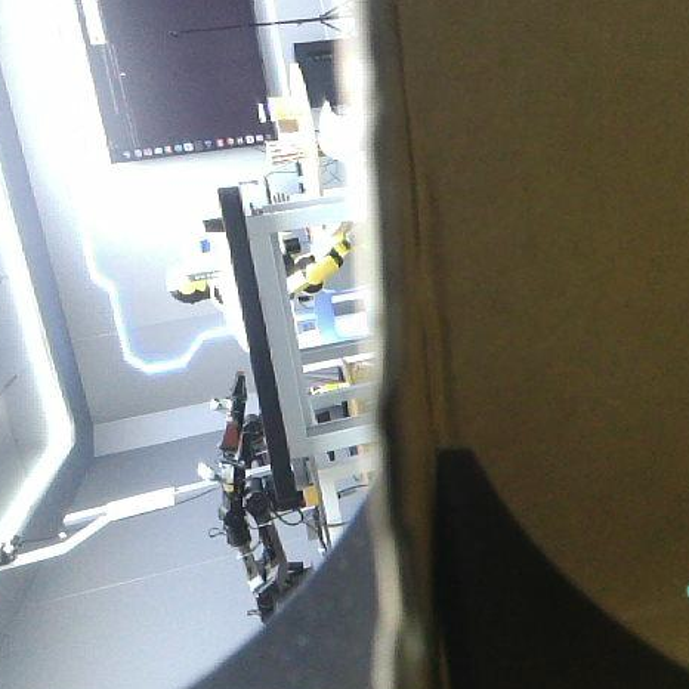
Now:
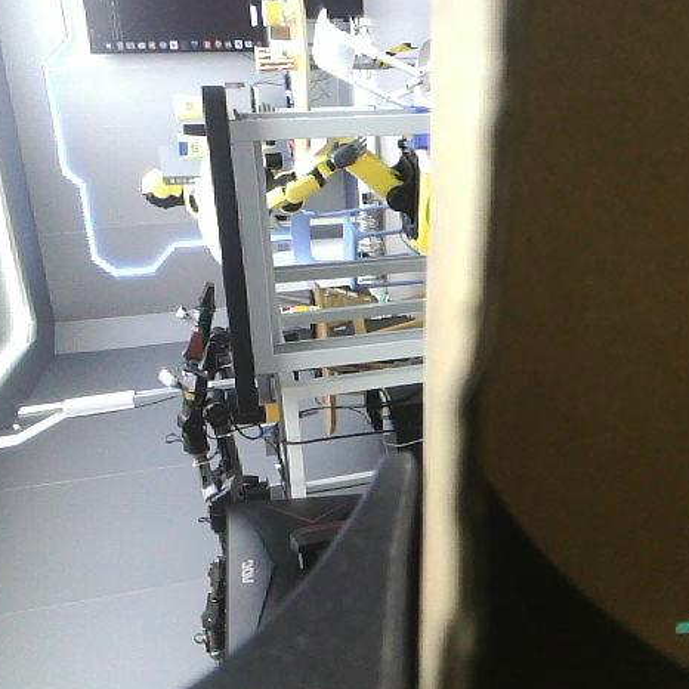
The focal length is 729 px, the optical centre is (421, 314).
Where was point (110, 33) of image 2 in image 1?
[127, 142]
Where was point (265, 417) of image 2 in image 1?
[304, 501]
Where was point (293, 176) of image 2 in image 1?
[312, 259]
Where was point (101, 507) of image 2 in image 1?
[149, 609]
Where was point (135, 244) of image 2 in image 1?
[165, 340]
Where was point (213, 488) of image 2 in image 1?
[259, 579]
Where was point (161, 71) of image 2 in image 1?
[179, 173]
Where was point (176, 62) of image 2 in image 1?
[193, 163]
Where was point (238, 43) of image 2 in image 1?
[250, 138]
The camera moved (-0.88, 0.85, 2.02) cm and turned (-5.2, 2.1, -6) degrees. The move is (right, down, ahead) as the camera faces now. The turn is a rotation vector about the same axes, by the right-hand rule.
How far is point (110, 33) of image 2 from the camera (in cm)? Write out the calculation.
Match in image 1: (127, 142)
Lens distortion: small
With the camera's turn undone = (127, 142) rotated by (5.2, -2.1, 6) degrees = (111, 34)
Parallax in x = 111 − 110 = 1 px, too small to triangulate
Depth by eye ≈ 548.0 cm
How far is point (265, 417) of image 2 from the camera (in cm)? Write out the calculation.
Match in image 1: (304, 501)
Lens distortion: small
With the camera's turn undone = (304, 501) rotated by (5.2, -2.1, 6) degrees = (264, 419)
Parallax in y = 419 − 417 = 2 px, too small to triangulate
Depth by eye ≈ 216.0 cm
